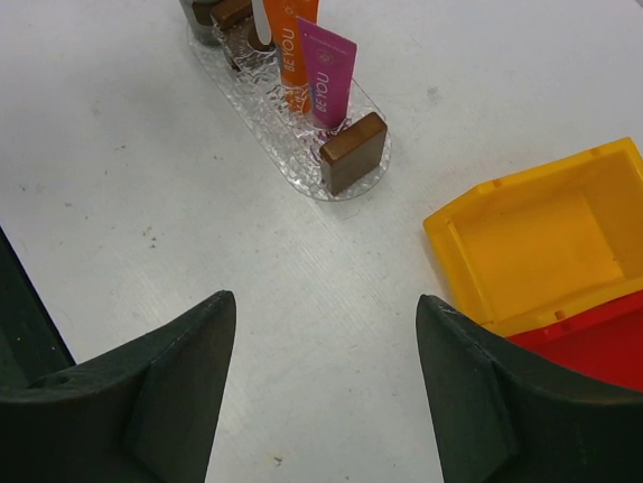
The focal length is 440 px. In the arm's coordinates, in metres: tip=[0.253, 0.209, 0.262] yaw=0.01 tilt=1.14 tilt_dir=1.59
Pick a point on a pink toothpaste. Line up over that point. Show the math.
Pink toothpaste: pixel (328, 52)
Spot straight below the gripper: (331, 346)
Error right in the picture ≈ -0.002 m
Error up in the picture ≈ 0.191 m
Picture right, in the arm's axes = (cos(yaw), sin(yaw)) = (cos(0.01), sin(0.01)) = (1.000, 0.010)
Picture up, in the arm's axes = (-sin(yaw), cos(yaw)) = (-0.010, 1.000)
Move = error right · picture right + error up · picture up = -0.002 · (1.000, 0.010) + 0.191 · (-0.010, 1.000) = (-0.004, 0.191) m
Goal = tip + move = (0.253, 0.209) + (-0.004, 0.191) = (0.249, 0.400) m
Distance to move = √((-0.004)² + 0.191²) = 0.191 m
Lined up before the move (within 0.02 m)? 0.191 ≥ 0.02, so no
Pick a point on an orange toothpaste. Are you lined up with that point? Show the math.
Orange toothpaste: pixel (288, 1)
Spot straight below the gripper: (331, 346)
Error right in the picture ≈ -0.031 m
Error up in the picture ≈ 0.234 m
Picture right, in the arm's axes = (cos(yaw), sin(yaw)) = (cos(0.01), sin(0.01)) = (1.000, 0.010)
Picture up, in the arm's axes = (-sin(yaw), cos(yaw)) = (-0.010, 1.000)
Move = error right · picture right + error up · picture up = -0.031 · (1.000, 0.010) + 0.234 · (-0.010, 1.000) = (-0.033, 0.234) m
Goal = tip + move = (0.253, 0.209) + (-0.033, 0.234) = (0.220, 0.443) m
Distance to move = √((-0.033)² + 0.234²) = 0.236 m
Lined up (within 0.02 m)? 0.236 ≥ 0.02, so no
